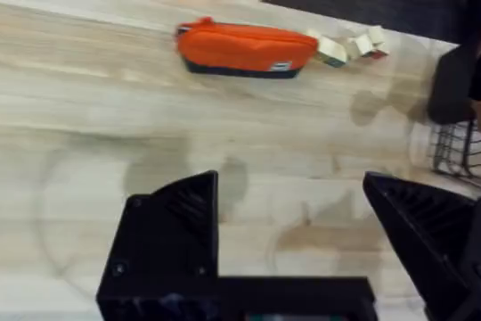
**What would the orange pencil case measure tip to tip in inches?**
8.9 in

